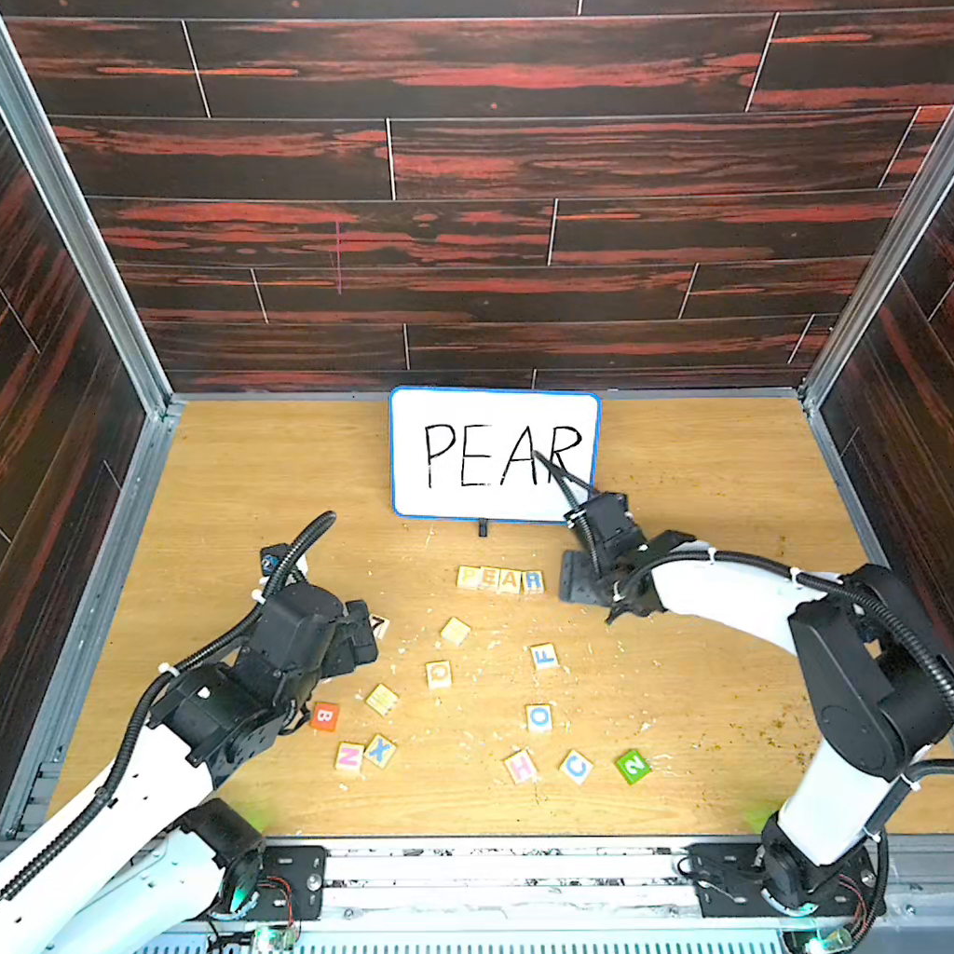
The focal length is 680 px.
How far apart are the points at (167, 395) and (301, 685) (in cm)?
81.7
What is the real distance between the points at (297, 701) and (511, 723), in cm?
35.1
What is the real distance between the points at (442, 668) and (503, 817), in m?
0.188
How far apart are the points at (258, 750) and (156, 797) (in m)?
0.083
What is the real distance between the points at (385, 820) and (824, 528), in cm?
75.7
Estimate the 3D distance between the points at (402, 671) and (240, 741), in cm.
38.7
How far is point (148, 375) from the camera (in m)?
1.189
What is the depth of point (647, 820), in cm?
79.3
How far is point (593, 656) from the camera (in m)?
0.917
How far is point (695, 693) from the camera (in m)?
0.886
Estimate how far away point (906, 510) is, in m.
1.008
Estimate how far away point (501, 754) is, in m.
0.835
